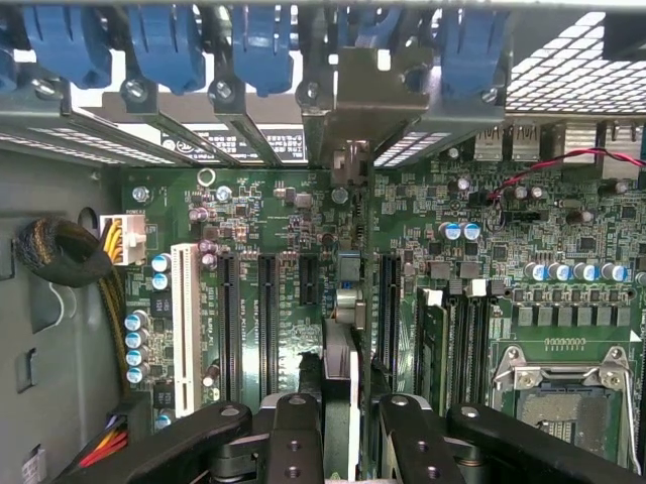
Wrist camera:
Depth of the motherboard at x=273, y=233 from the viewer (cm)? 20.2 centimeters
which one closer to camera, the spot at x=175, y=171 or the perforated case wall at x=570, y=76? The perforated case wall at x=570, y=76
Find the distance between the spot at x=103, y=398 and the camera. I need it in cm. 19.5 centimeters
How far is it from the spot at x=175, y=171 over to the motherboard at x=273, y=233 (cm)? 5.8 centimeters
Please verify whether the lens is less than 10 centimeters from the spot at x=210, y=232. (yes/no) No
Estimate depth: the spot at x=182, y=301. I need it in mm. 194 millimeters
